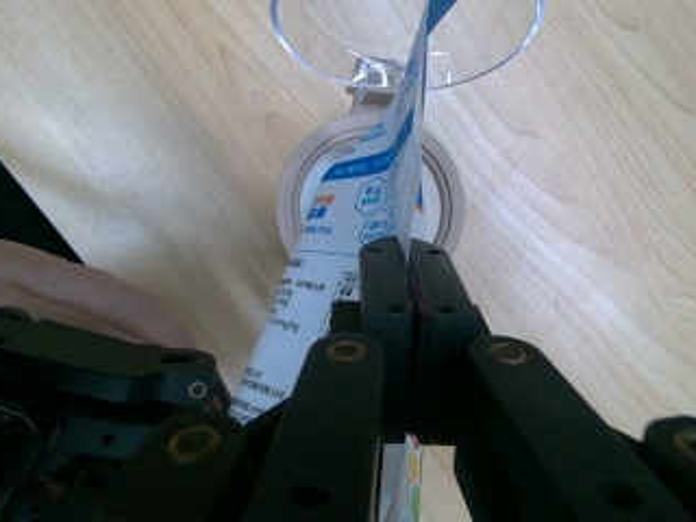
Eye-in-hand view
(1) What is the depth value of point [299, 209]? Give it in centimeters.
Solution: I'd say 19.3 centimeters.
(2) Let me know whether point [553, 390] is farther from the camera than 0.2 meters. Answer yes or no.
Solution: no
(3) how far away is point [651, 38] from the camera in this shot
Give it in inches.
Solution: I'd say 11.7 inches.
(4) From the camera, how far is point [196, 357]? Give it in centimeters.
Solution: That's 11.6 centimeters.
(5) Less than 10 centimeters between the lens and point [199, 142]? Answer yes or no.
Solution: no
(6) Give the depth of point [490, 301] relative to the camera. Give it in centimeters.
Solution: It's roughly 29.7 centimeters from the lens.
